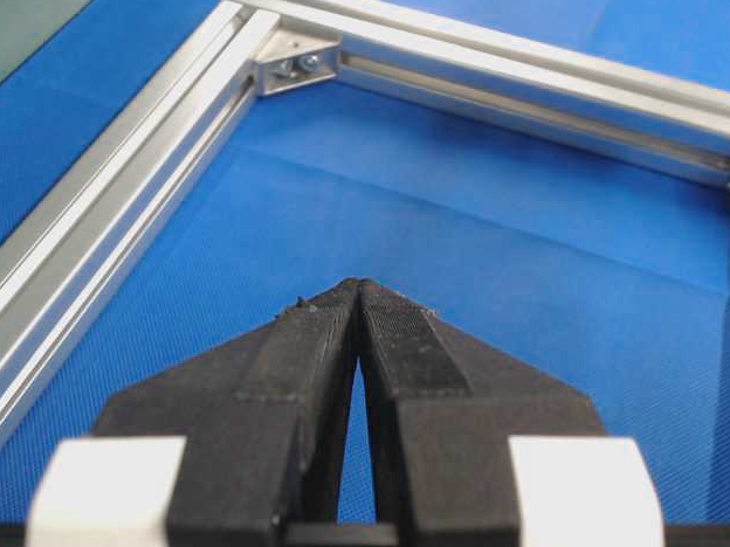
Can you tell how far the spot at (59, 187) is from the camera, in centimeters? 28.0 centimeters
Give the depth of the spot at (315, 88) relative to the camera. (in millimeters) 348 millimeters
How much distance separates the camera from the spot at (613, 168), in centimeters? 32.4 centimeters
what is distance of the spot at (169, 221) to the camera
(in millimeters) 292 millimeters
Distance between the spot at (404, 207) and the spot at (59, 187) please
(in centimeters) 13.4 centimeters
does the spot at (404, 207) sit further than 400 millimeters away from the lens no
